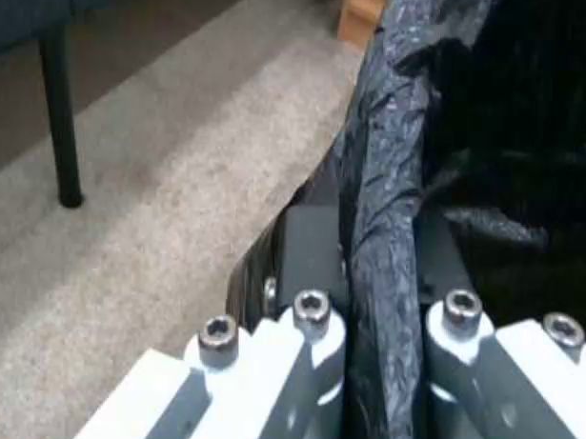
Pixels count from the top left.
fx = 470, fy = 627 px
viewer distance to the spot at pixel (x=567, y=239) = 8.0 inches
viewer distance to the spot at pixel (x=269, y=194) = 26.3 inches
viewer distance to the spot at pixel (x=382, y=129) = 4.4 inches
viewer distance to the spot at pixel (x=474, y=32) = 4.6 inches
viewer distance to the spot at pixel (x=94, y=263) = 21.4 inches
